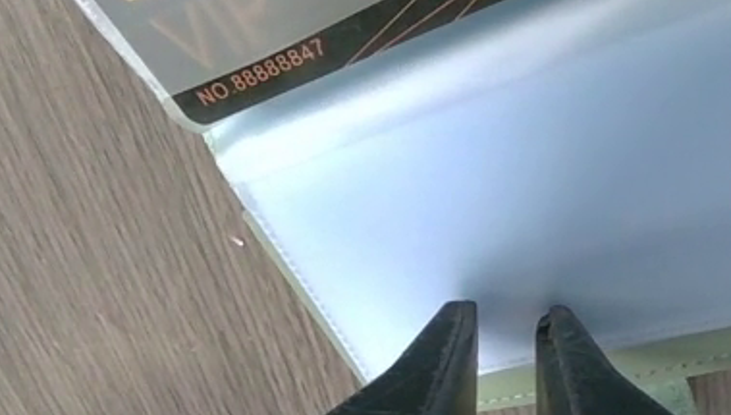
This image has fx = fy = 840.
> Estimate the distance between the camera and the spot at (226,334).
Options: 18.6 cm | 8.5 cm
18.6 cm
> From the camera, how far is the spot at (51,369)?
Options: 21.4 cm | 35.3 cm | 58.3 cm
21.4 cm
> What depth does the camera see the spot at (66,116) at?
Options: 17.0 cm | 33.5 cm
17.0 cm
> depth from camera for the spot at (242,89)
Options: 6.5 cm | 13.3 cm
13.3 cm
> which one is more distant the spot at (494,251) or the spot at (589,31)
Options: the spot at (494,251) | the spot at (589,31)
the spot at (494,251)
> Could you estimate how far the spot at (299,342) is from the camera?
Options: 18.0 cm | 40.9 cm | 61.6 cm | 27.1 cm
18.0 cm
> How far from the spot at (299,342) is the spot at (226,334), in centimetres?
1.7 cm
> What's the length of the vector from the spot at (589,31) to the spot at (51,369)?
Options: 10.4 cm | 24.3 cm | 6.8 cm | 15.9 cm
15.9 cm
